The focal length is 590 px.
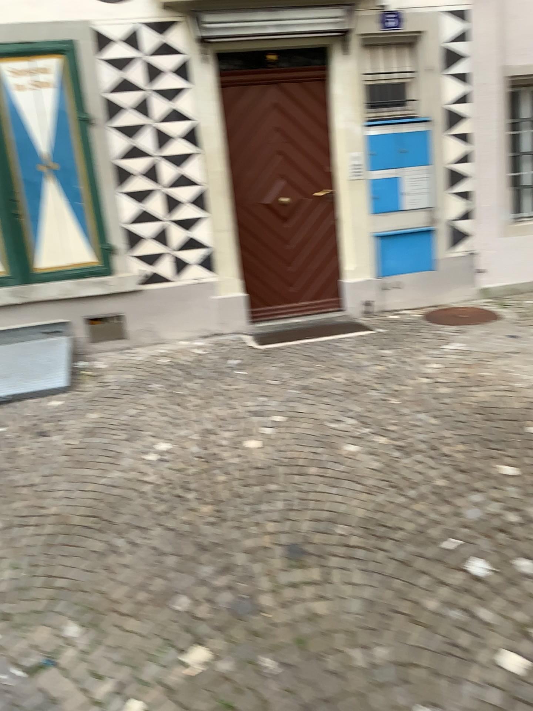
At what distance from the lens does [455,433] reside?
3.20 metres

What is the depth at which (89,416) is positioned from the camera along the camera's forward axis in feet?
13.3

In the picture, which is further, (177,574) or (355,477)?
(355,477)

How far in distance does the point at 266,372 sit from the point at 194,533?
1981 mm

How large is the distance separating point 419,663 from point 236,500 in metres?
1.19

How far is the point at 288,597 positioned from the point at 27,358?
350 cm

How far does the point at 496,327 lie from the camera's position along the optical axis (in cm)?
493

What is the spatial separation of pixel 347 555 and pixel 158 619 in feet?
2.48

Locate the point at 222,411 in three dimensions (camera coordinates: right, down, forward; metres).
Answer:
(-0.29, 0.37, 3.85)

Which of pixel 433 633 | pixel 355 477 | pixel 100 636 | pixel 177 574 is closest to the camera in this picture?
pixel 433 633

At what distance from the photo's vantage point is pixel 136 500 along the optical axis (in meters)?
2.93

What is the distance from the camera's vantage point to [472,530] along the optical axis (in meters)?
2.41

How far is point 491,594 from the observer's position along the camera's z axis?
2.07 meters

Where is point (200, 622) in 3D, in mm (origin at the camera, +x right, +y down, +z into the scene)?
(-239, 948, 2096)

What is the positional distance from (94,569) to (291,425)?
145 cm

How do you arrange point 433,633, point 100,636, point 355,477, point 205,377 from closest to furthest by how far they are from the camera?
point 433,633 < point 100,636 < point 355,477 < point 205,377

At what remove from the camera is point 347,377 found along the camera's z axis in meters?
4.16

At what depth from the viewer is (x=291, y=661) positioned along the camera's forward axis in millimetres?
1886

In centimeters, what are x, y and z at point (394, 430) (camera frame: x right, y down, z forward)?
(71, 43, 331)

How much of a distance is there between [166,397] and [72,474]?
108 cm

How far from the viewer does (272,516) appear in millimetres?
2658

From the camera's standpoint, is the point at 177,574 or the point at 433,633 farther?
the point at 177,574
